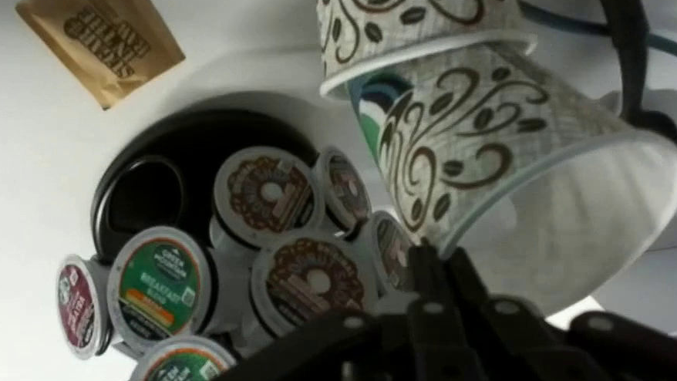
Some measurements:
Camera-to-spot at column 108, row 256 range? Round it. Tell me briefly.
Close to 12 in.
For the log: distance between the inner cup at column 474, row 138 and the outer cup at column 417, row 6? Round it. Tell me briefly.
About 2 in, straight-line.
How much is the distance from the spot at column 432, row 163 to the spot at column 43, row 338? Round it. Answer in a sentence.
It comes to 12 in.
